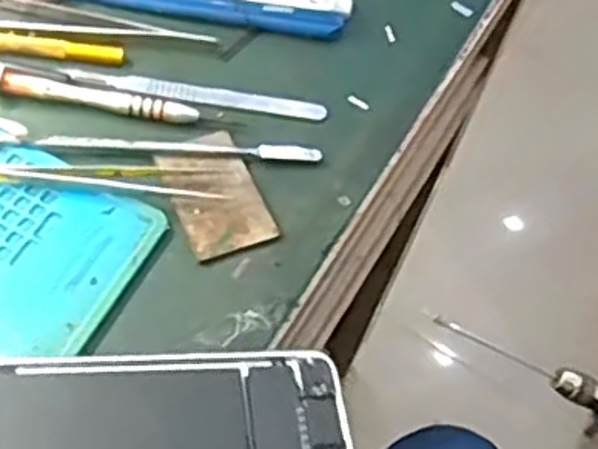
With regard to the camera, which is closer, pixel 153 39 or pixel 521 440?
pixel 153 39

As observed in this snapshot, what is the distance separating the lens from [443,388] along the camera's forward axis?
1159mm

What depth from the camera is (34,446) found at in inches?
11.69

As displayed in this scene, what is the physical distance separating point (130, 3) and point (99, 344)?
7.01 inches

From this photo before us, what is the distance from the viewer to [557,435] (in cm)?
112.9

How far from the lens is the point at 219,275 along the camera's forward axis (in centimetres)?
35.4

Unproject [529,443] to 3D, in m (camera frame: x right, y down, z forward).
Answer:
(0.279, 0.267, 1.131)

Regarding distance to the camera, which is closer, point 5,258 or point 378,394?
point 5,258

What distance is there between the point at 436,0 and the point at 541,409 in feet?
2.601

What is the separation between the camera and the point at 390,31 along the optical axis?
436mm

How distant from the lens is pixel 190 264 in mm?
356

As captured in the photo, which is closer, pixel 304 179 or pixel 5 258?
pixel 5 258

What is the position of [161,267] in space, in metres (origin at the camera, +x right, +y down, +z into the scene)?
(-0.057, 0.017, 0.355)

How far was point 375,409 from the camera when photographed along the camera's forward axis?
1.153 meters

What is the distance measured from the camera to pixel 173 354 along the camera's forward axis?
1.090ft

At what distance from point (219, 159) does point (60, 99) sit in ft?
0.259

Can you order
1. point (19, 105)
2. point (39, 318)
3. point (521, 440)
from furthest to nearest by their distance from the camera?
point (521, 440)
point (19, 105)
point (39, 318)

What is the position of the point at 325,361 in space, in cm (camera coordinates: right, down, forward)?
(0.9, 5.1, 33.2)

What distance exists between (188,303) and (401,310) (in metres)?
0.870

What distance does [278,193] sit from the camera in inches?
14.89

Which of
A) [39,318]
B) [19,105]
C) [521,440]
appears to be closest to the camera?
[39,318]

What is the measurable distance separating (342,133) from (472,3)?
0.112 meters
